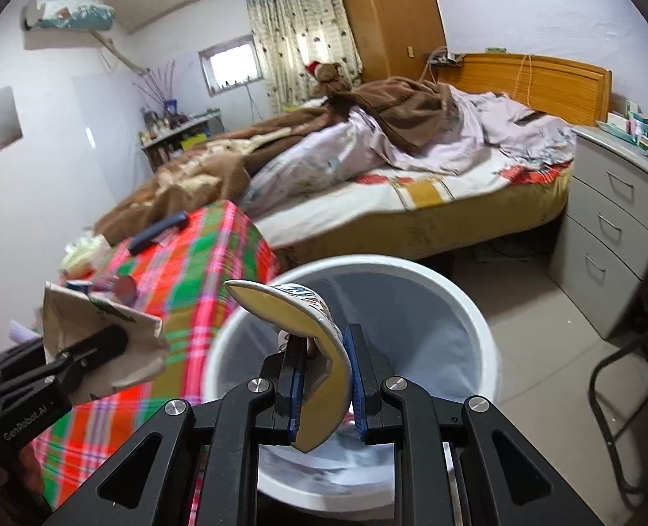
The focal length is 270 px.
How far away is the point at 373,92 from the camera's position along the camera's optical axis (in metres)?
0.827

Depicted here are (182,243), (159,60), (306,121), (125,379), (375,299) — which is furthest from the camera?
(159,60)

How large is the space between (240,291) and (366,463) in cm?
27.4

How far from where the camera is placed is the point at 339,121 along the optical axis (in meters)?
0.867

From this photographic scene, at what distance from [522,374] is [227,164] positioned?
1.138 metres

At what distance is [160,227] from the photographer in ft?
1.517

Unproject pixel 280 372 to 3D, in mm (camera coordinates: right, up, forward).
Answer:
(-15, -37, 87)

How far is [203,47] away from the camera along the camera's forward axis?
1836 mm

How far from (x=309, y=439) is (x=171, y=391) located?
0.607 ft

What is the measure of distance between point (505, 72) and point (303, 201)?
4.497 feet

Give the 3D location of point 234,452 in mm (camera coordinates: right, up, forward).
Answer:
(-20, -44, 49)

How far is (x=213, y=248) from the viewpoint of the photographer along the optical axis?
39.4 cm

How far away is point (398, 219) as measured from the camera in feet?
2.057

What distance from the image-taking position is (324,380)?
90mm

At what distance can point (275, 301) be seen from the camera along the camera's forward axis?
0.297 feet

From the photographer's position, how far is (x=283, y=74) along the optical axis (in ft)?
6.889

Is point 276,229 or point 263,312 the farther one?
point 276,229

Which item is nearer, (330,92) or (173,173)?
(173,173)

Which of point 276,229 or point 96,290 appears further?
point 276,229

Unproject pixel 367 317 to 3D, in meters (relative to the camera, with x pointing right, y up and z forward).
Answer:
(0.051, -0.064, 0.314)

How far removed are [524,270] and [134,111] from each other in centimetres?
306.0

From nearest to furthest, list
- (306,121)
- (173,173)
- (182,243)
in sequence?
(182,243), (173,173), (306,121)

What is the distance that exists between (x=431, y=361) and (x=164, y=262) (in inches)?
16.36
